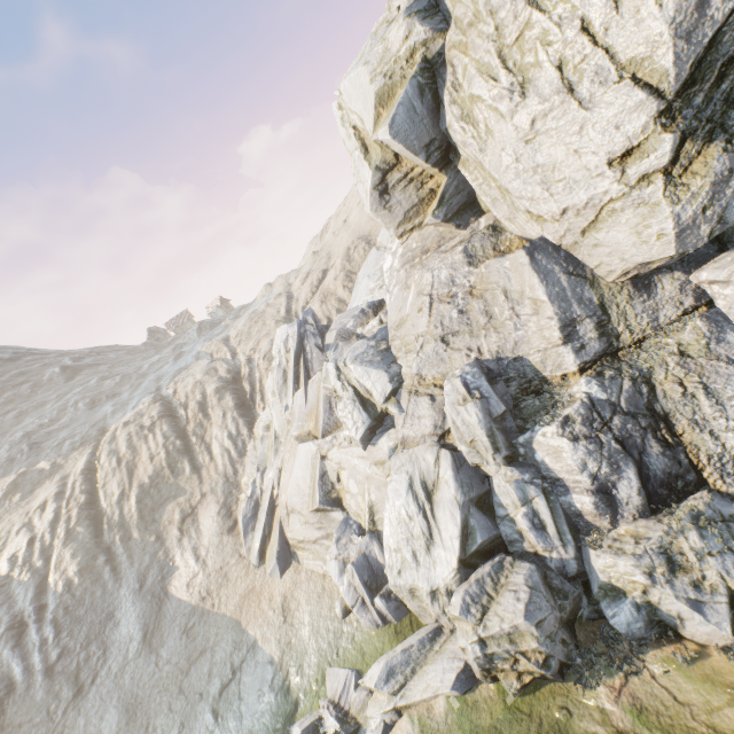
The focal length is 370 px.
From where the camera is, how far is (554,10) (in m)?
10.4

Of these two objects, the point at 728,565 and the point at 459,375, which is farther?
the point at 459,375

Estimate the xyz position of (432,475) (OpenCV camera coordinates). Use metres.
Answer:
(2.86, 4.70, 15.92)

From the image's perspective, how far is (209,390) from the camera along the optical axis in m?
39.8

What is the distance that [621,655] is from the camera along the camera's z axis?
10.4 meters

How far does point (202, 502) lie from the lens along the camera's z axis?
29703 mm

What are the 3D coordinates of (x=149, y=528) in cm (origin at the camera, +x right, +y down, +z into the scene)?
(-1759, 1304, 2970)

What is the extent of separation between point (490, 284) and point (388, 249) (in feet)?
28.5

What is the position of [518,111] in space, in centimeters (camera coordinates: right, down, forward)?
(506, -849, 1221)

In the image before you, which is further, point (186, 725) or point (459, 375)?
point (186, 725)

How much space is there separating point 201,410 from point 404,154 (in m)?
31.2

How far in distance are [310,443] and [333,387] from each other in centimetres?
444

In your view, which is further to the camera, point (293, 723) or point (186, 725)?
point (186, 725)

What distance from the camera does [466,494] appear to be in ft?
46.9

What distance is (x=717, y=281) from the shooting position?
11133mm

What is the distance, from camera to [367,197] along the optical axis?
65.5 feet

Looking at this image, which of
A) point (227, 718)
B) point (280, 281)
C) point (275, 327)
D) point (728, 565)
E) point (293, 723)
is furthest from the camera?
point (280, 281)

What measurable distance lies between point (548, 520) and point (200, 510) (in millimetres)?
26355

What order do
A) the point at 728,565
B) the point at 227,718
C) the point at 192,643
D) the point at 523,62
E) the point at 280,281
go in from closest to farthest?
the point at 728,565 < the point at 523,62 < the point at 227,718 < the point at 192,643 < the point at 280,281

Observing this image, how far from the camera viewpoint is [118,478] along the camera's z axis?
34781 mm

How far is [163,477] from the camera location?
109 ft

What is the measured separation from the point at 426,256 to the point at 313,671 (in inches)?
811

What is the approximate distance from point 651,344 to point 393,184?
44.7 feet
